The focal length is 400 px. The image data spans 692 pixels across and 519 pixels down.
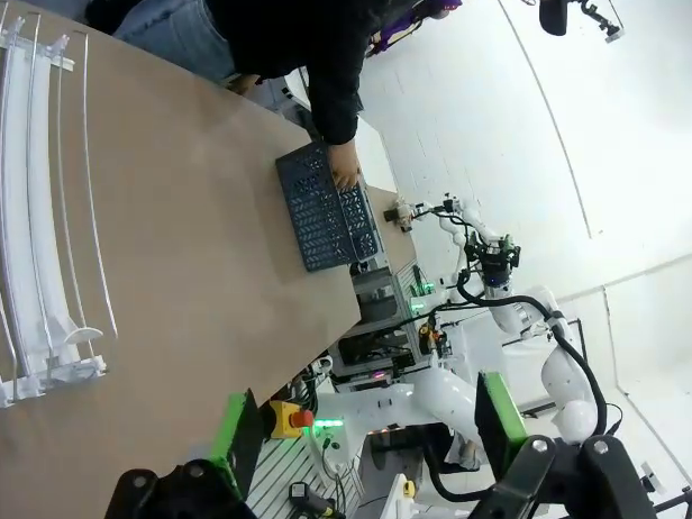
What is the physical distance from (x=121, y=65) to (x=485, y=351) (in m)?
2.755

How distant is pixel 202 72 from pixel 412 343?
2274 millimetres

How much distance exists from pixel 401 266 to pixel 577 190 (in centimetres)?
255.2

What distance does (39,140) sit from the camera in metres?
0.332

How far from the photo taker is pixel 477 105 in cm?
422.3

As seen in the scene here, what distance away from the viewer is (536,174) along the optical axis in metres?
4.083

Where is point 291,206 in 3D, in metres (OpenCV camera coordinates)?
(-0.122, -0.120, 0.899)

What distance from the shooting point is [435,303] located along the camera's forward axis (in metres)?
2.971

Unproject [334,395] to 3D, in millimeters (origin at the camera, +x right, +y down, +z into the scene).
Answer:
(-32, 356, 1019)

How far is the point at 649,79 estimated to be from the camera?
343.4 cm

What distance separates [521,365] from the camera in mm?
3705

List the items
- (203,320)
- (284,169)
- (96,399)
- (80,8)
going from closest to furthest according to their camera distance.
(96,399), (203,320), (284,169), (80,8)

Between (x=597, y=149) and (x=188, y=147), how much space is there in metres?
4.526

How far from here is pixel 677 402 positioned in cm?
298.3

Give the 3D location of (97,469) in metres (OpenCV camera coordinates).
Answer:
(-0.245, 0.200, 0.306)

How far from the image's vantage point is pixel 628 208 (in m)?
3.727

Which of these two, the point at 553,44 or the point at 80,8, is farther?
the point at 553,44

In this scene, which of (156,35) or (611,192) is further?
(611,192)

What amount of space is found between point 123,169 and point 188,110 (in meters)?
0.217

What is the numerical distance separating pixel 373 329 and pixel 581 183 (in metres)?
2.963

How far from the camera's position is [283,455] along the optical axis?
2.751 feet

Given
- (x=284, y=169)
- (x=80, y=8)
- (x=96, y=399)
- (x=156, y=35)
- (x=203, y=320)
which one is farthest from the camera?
(x=80, y=8)

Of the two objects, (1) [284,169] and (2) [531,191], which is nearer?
(1) [284,169]
